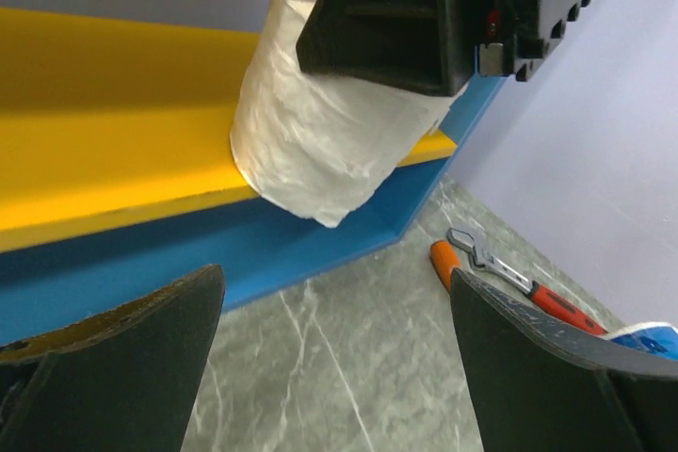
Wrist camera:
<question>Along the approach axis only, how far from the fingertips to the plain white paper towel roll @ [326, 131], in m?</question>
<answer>0.074 m or so.</answer>
